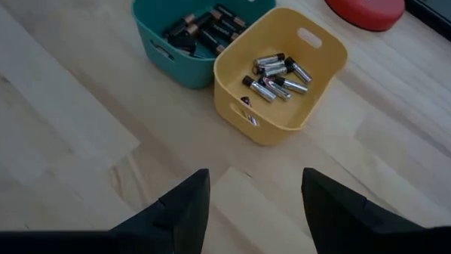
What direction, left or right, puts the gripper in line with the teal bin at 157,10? From what I can see, left.
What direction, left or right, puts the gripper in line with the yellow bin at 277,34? From what I can see, right.
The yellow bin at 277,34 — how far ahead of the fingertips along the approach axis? Roughly 23.1 centimetres ahead of the tips.
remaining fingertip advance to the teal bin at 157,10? Approximately 20.5 centimetres.
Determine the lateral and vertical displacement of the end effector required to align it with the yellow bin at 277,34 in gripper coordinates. Shift 4.7 centimetres right and 6.5 centimetres up.
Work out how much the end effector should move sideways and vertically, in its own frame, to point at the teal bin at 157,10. You'd move 9.3 centimetres left and 8.8 centimetres up.
